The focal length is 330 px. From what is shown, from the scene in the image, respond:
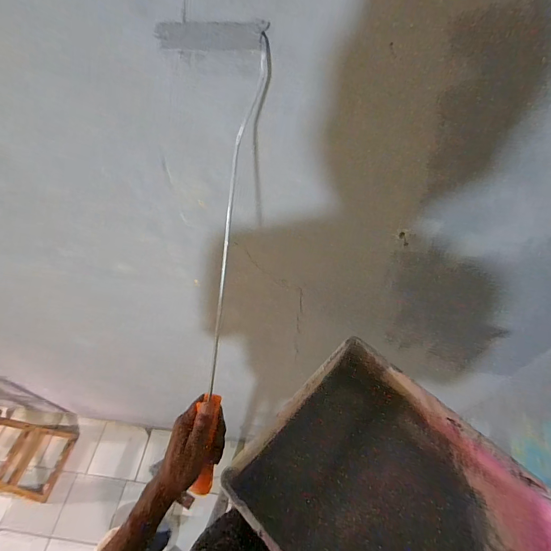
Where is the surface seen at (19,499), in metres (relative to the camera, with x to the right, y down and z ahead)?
(-1.566, 1.372, 2.003)

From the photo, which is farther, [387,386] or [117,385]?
[117,385]

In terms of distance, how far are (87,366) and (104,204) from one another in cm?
108.6

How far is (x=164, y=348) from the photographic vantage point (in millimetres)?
2292

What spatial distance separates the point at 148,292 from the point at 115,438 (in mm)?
1026

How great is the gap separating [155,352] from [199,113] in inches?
82.99

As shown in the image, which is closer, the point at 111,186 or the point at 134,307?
the point at 111,186

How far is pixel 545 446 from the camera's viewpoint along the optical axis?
804 mm

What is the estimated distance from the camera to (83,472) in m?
2.144

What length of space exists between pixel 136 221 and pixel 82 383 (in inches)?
45.14

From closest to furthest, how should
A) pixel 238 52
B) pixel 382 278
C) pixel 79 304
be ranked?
pixel 238 52 → pixel 382 278 → pixel 79 304

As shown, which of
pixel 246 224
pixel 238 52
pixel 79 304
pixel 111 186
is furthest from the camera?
pixel 79 304

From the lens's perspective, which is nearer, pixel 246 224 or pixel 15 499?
pixel 246 224

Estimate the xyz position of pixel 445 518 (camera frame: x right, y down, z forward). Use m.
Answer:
(0.215, 0.308, 0.414)

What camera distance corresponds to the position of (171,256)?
2183mm

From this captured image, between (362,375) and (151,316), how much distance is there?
6.605ft

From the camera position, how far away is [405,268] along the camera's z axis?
2.118 feet

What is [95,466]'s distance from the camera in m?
2.164

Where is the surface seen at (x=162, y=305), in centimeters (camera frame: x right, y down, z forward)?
(-78.4, 20.9, 226.5)

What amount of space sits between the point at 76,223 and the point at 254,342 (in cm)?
148.8

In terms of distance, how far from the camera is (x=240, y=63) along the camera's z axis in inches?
15.35

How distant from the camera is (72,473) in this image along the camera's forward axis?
213.2 centimetres

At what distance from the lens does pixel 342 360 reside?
1.716 feet
